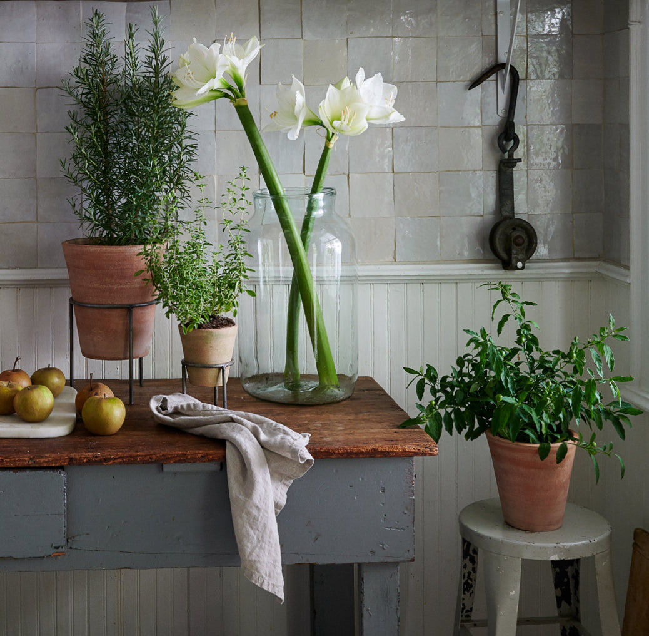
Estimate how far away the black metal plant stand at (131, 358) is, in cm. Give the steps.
Edge pixels: (130, 303), (130, 404)
Physical size ≈ 22.6 cm
Size in the image = 404 − 303 = 101 px
Focal length ≈ 720 px
Depth = focal length × physical size / size in the image = 720 × 22.6 / 101 = 161.1 cm
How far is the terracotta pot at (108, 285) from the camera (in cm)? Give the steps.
Edge pixels: (86, 238), (109, 359)
Physical size ≈ 27.7 cm
Size in the image = √((109 − 86)² + (359 − 238)²) = 123 px
Depth = focal length × physical size / size in the image = 720 × 27.7 / 123 = 162.1 cm
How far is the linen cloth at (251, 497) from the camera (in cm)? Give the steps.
Edge pixels: (165, 395), (282, 602)
Physical size ≈ 42.2 cm
Size in the image = √((282 − 165)² + (602 − 395)²) = 238 px
Depth = focal length × physical size / size in the image = 720 × 42.2 / 238 = 127.7 cm
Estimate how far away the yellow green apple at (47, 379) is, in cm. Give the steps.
Edge pixels: (33, 372), (62, 391)
Physical size ≈ 7.5 cm
Size in the image = √((62 − 33)² + (391 − 372)²) = 35 px
Depth = focal length × physical size / size in the image = 720 × 7.5 / 35 = 154.3 cm
